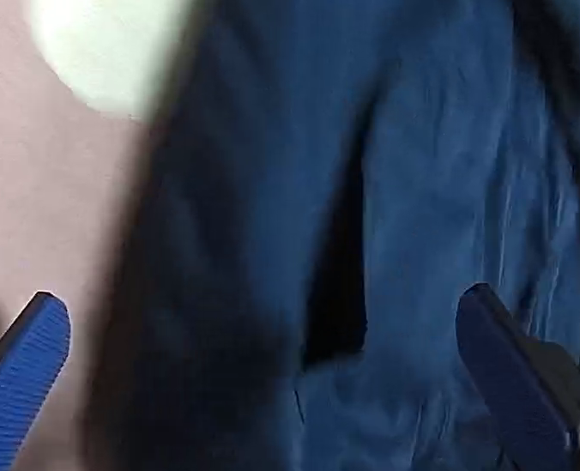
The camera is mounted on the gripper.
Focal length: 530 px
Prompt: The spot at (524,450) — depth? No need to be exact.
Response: ~8 cm

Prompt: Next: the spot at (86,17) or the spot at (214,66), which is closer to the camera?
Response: the spot at (86,17)

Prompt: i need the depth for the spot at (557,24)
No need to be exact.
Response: ~31 cm

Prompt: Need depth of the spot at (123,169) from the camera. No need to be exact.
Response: ~14 cm

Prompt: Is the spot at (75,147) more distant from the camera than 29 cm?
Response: no

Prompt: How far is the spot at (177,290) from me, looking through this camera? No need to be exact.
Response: ~14 cm

